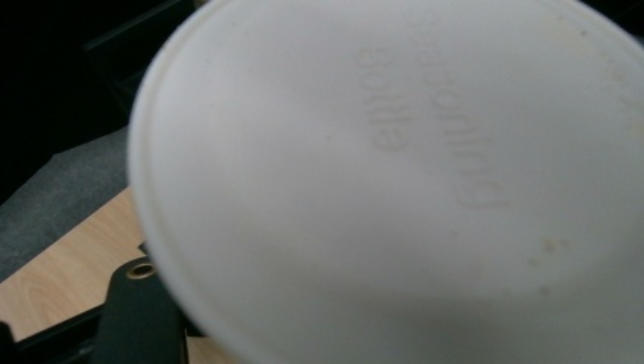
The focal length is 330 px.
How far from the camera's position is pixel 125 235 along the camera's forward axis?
52.9 centimetres

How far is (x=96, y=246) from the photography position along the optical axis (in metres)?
0.516
